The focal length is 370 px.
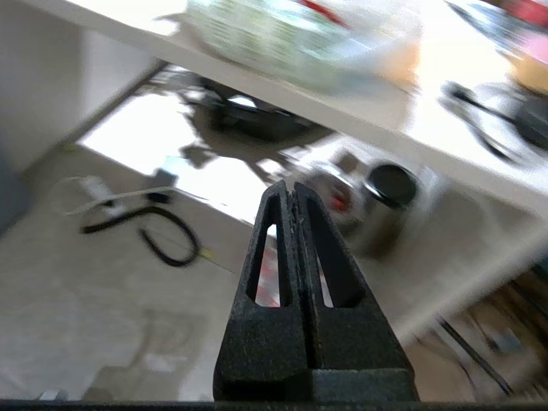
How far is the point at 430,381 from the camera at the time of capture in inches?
46.75

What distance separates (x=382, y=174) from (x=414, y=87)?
681 millimetres

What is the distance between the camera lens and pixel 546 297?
4.736ft

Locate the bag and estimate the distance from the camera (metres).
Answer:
(286, 40), 0.470 metres

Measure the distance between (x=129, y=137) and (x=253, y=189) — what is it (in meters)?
0.579

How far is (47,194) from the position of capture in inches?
51.95

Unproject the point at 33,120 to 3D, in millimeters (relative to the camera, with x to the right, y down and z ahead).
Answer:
(-813, -289, 1217)

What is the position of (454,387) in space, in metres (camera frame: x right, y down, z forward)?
(0.571, 0.578, 1.188)

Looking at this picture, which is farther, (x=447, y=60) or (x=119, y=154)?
(x=119, y=154)

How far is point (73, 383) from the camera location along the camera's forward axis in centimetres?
98.0

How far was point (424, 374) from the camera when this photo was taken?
1193 mm

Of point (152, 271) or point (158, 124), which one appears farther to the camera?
point (158, 124)

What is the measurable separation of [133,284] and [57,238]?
0.319m

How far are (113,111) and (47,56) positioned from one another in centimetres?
44.9

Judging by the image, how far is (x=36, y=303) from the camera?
1.086m

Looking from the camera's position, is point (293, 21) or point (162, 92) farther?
point (162, 92)

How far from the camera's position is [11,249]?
1.175 metres

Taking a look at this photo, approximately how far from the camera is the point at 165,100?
173.1cm
